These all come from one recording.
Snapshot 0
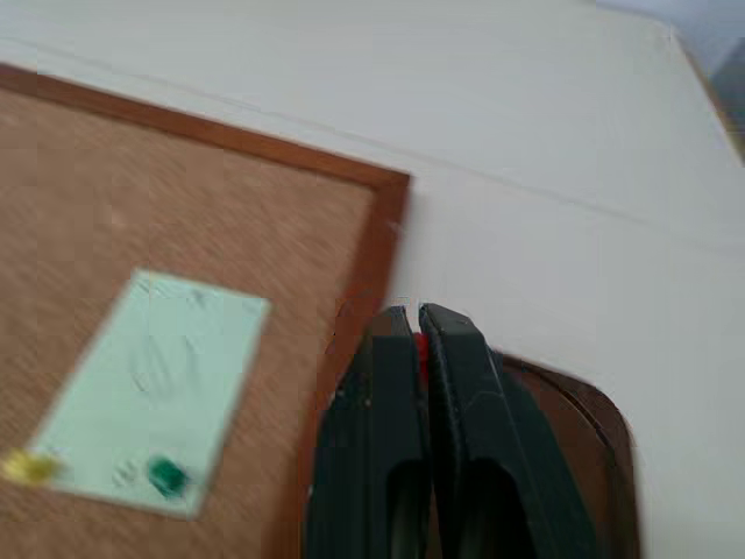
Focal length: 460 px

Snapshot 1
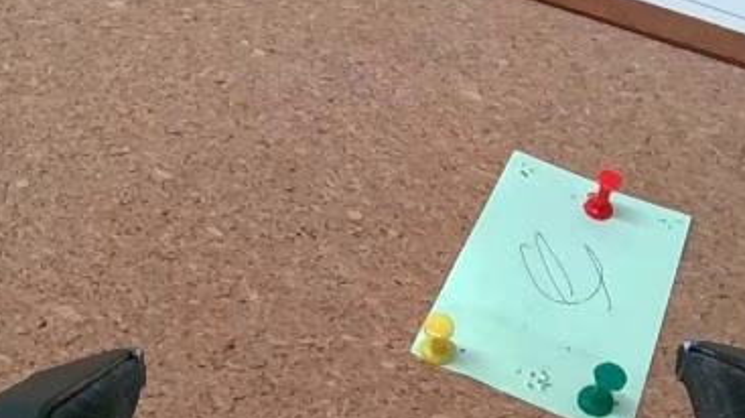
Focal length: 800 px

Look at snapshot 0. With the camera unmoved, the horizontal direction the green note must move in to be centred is right.
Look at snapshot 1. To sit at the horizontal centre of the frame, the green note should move left.
